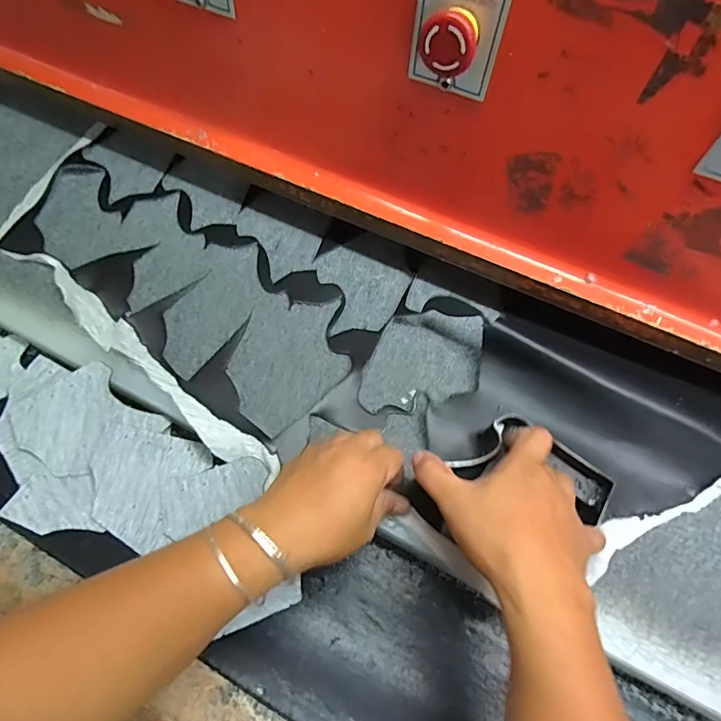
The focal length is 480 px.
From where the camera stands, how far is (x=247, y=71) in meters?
0.43

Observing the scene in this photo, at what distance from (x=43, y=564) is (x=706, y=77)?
1.879 feet

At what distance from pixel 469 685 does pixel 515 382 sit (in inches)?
9.69

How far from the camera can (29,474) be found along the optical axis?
418 mm

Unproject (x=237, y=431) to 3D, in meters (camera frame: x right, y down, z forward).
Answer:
(-0.109, 0.063, 0.430)

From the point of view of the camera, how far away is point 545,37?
0.30 metres

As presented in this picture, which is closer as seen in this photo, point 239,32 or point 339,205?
point 239,32

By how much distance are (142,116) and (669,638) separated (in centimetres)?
68.2

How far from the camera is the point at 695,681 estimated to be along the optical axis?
0.36 meters

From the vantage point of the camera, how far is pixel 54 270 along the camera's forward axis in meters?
0.49

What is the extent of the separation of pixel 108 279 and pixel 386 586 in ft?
1.30

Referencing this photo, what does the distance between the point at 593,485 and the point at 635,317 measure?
15.2 cm

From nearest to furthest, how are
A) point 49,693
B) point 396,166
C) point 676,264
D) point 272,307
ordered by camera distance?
point 49,693, point 676,264, point 396,166, point 272,307

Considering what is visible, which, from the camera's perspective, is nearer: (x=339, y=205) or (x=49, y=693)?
(x=49, y=693)

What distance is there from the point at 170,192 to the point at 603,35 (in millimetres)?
449

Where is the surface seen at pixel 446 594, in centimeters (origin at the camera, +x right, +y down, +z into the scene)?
(7.3, 19.7, 41.0)

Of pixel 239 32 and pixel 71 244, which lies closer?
pixel 239 32

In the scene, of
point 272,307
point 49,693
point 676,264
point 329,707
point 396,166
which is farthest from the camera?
point 272,307

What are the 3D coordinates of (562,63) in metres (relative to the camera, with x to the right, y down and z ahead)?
(0.130, -0.192, 0.313)

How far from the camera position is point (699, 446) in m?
0.42

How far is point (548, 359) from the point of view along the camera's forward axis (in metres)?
0.43

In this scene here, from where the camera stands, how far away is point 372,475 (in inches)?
13.51

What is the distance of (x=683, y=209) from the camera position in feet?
1.16
